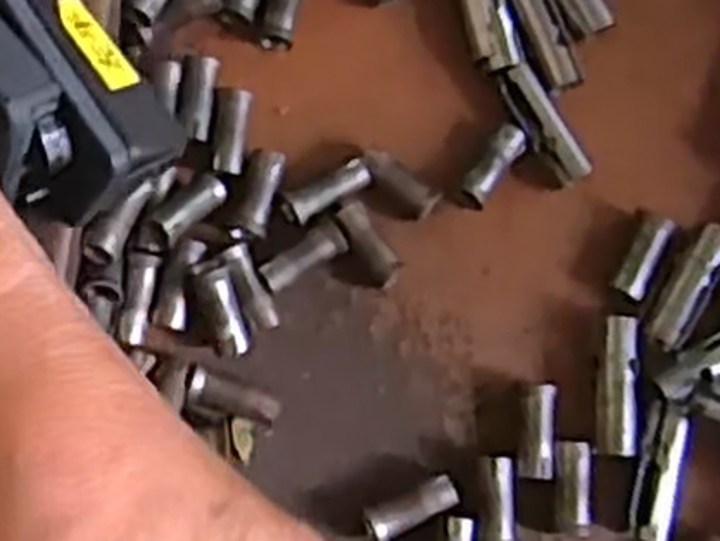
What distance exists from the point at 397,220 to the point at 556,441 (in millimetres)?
73

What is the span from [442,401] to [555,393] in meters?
0.030

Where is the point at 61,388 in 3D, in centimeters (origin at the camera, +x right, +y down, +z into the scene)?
(-5.2, 2.1, 20.5)

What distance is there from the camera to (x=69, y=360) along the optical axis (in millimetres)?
209

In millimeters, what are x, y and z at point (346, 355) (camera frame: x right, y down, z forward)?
(-4, 23, 333)

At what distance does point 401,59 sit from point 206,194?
0.073 m

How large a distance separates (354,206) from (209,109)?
0.048 metres

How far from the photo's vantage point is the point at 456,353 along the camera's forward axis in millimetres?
337

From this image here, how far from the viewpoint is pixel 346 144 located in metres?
0.340

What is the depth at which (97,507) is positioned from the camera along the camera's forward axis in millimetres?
199

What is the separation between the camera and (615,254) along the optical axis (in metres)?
0.346

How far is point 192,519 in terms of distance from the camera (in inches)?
8.20

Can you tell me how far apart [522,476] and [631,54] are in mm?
129

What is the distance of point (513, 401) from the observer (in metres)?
0.332

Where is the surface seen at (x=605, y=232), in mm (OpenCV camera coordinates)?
(68, -11, 348)

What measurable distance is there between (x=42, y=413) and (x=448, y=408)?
6.10 inches

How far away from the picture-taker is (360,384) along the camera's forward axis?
0.333 meters

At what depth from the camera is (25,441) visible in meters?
0.199
